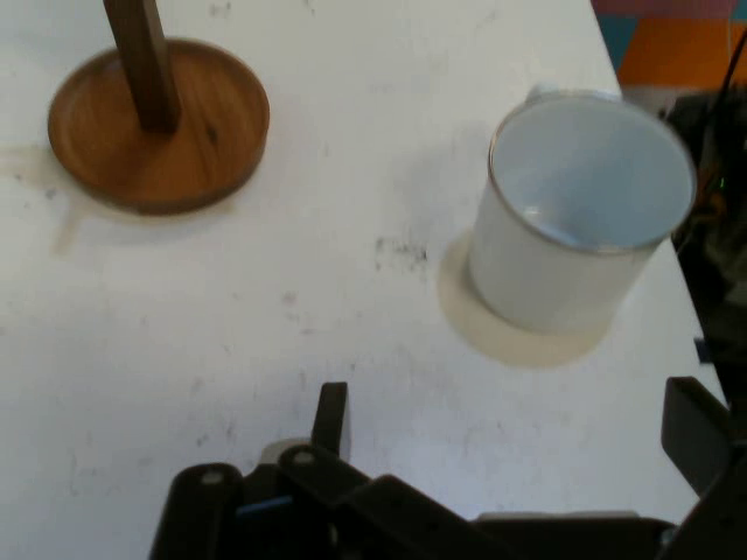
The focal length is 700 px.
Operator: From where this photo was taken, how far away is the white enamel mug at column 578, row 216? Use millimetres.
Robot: 460 mm
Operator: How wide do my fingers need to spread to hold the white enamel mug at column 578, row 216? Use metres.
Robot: 0.091 m
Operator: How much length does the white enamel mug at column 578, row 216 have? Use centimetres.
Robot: 13.9 cm
